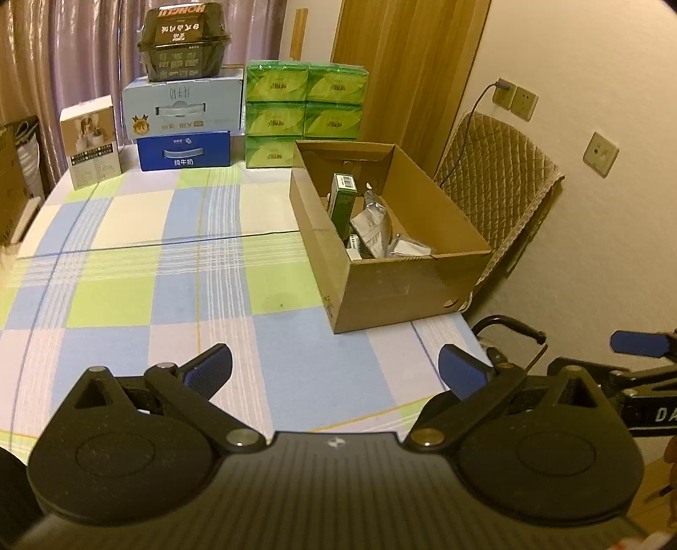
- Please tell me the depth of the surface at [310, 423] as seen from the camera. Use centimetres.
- 32.3 centimetres.
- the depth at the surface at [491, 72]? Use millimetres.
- 793 millimetres.
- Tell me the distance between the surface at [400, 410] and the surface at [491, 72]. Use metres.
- 1.013 metres.
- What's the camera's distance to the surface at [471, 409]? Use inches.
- 2.7 inches.
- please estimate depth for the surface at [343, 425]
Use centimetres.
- 32.6 centimetres.
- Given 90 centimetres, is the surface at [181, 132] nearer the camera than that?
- Yep.
